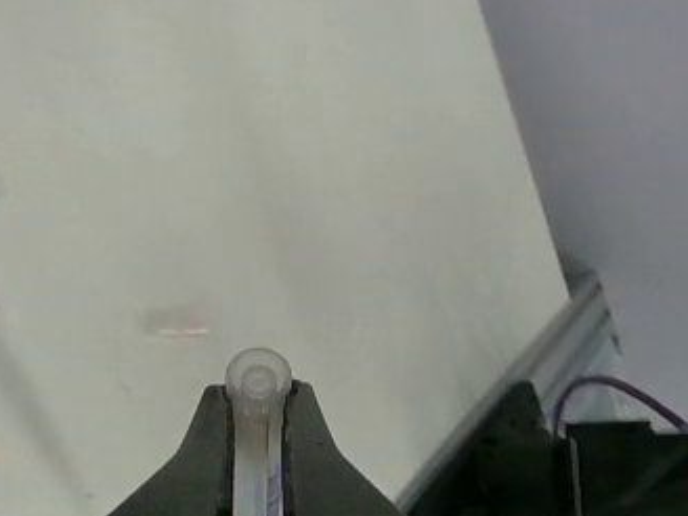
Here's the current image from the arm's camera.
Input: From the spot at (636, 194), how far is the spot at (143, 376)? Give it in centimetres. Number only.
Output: 55.2
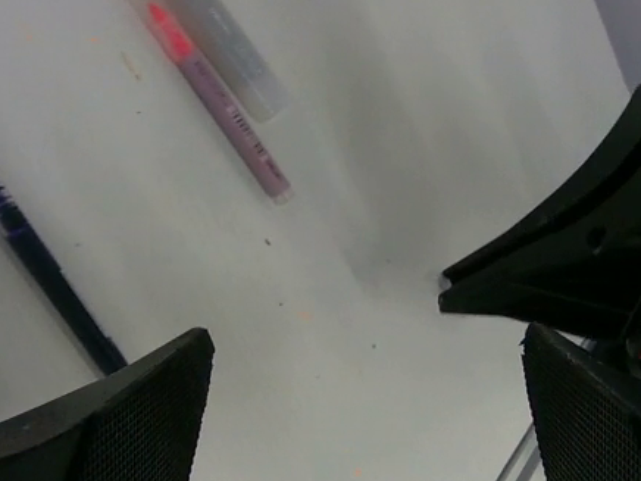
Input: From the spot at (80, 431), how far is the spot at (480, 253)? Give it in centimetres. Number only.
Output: 19.2
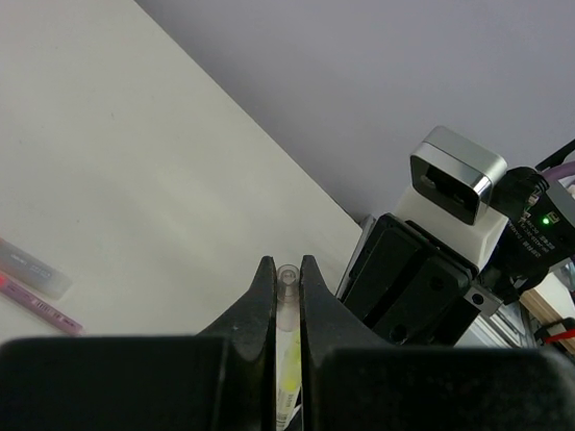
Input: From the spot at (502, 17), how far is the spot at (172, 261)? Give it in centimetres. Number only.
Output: 63.8
